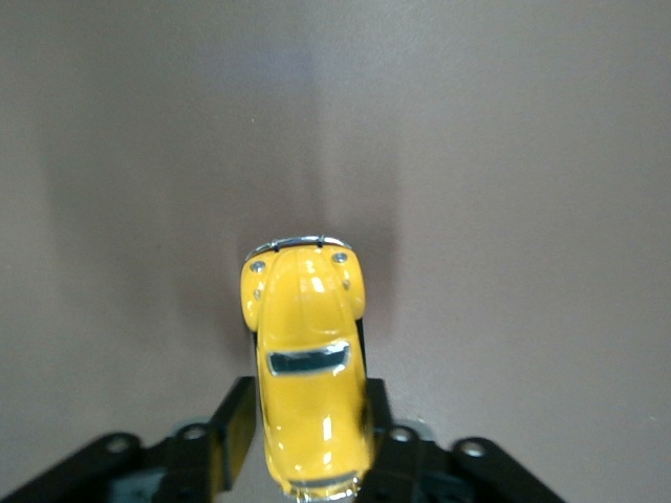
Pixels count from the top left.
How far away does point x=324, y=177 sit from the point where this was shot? 6.3 in.
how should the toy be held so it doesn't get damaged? grip it gently by its sides, without squeezing hard, so the shiny paint doesn't get scratched.
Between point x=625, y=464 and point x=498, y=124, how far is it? 6.6 in.
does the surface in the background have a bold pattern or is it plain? it's plain grey, with just some soft shadows on it.
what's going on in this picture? a small yellow toy car sits between the black fingers of a gripper, over a plain grey surface.
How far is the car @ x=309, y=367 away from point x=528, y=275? 3.9 in.
